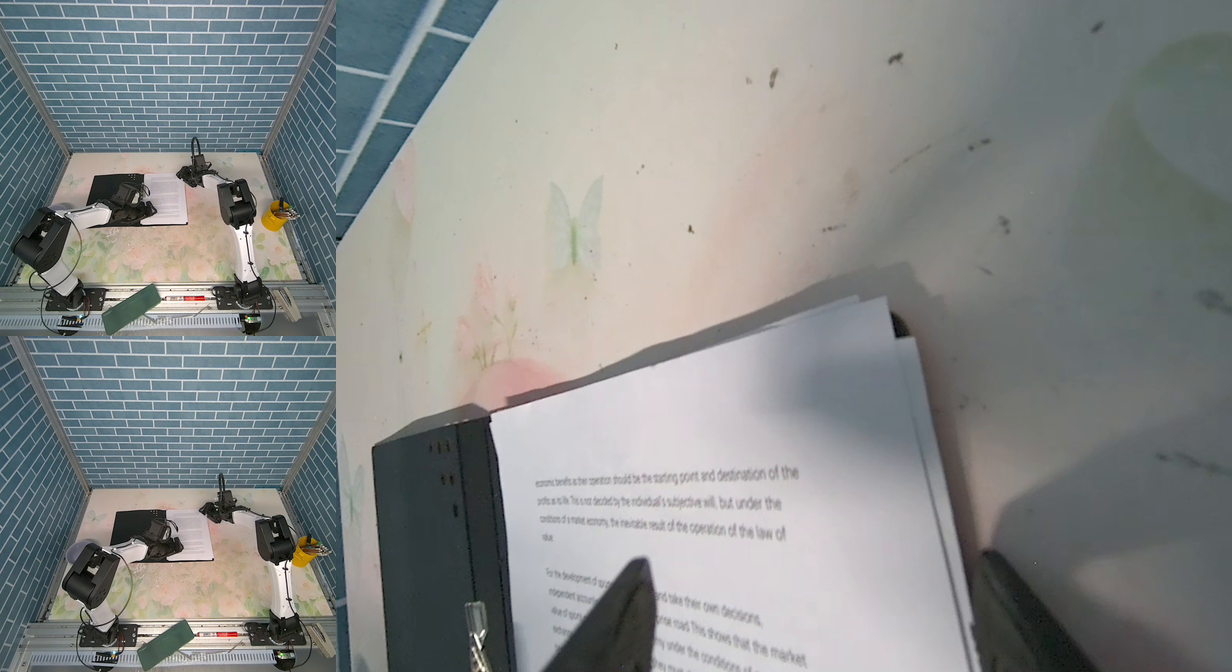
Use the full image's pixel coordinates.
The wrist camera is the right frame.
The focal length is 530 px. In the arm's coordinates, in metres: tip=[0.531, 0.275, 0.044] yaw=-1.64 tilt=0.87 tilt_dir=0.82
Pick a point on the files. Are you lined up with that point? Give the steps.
Files: pixel (774, 440)
Where the gripper would land if lowered vertically: (860, 542)
Error right in the image: about -0.024 m
Error up in the image: about 0.015 m
Image right, in the arm's axes = (cos(yaw), sin(yaw)) = (cos(-1.64), sin(-1.64)) = (-0.069, -0.998)
Image up, in the arm's axes = (-sin(yaw), cos(yaw)) = (0.998, -0.069)
Move = error right * image right + error up * image up = -0.024 * (-0.069, -0.998) + 0.015 * (0.998, -0.069) = (0.017, 0.023) m
Goal = tip + move = (0.531, 0.275) + (0.017, 0.023) = (0.548, 0.298) m
Distance to move = sqrt(0.017^2 + 0.023^2) = 0.029 m
Lined up (within 0.02 m)? 0.029 >= 0.02, so no
